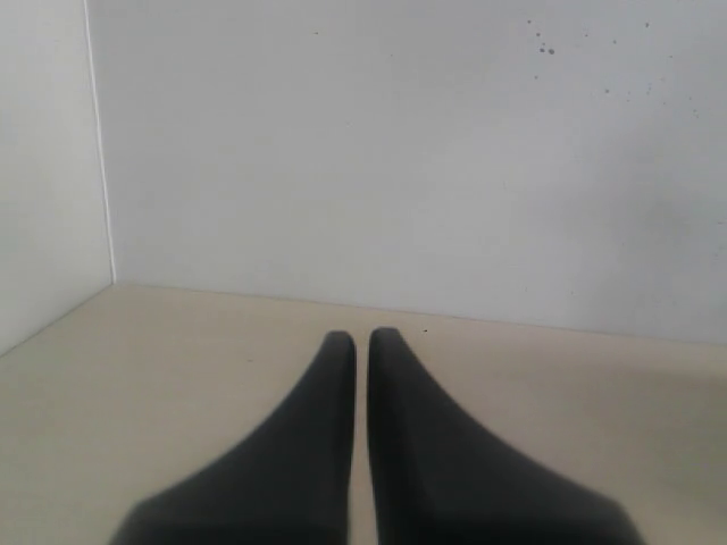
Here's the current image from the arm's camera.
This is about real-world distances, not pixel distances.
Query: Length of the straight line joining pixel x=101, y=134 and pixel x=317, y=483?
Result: about 72.3 cm
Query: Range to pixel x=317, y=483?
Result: about 6.1 cm
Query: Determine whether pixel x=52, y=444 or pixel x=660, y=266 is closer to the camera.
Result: pixel x=52, y=444
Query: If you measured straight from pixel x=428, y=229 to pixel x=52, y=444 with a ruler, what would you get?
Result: about 42.7 cm
